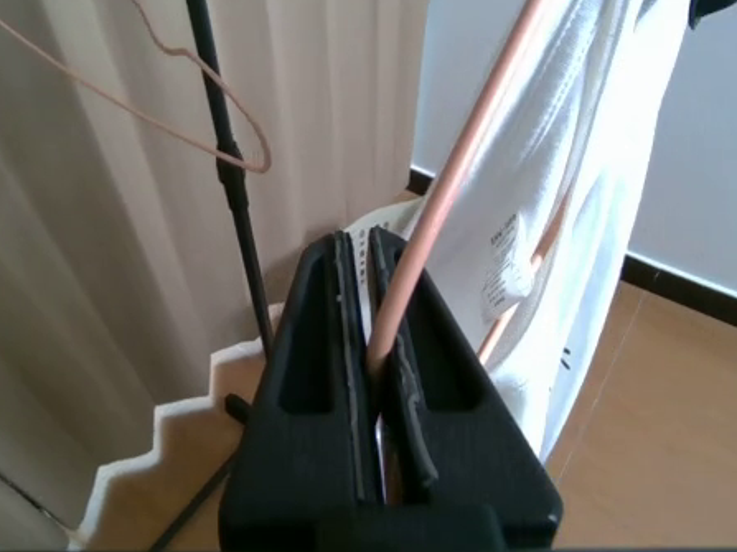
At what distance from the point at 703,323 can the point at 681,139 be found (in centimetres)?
55.0

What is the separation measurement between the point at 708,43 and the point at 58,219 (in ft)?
4.639

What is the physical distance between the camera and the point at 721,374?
1.502 meters

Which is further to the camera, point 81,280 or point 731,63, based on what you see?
point 731,63

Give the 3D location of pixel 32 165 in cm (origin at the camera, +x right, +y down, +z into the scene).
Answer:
(-47.5, -15.6, 70.9)

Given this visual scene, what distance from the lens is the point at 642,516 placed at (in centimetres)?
122.5

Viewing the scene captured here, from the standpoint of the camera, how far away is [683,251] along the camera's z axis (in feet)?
5.423

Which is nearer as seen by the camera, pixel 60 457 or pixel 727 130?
pixel 60 457

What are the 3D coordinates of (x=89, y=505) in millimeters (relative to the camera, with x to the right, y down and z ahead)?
(-615, 507, 1121)

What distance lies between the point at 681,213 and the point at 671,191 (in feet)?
0.229

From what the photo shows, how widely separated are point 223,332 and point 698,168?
1.289 m

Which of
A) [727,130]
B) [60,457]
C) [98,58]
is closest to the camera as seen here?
[98,58]

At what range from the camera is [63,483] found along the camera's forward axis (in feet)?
3.358

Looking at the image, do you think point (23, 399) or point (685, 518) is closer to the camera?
point (23, 399)

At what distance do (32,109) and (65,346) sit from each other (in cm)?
41.5

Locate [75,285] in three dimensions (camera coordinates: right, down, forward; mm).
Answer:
(-491, 17, 850)

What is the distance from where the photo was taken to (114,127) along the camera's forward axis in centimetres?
78.0

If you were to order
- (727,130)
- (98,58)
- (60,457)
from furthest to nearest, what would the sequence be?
(727,130) > (60,457) > (98,58)

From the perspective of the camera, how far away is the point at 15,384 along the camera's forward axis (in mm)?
836

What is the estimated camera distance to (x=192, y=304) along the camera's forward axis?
1.103 m

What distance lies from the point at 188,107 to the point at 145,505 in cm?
86.7

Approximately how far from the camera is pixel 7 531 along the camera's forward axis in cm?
92.8

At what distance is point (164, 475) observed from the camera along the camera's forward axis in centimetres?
120.0
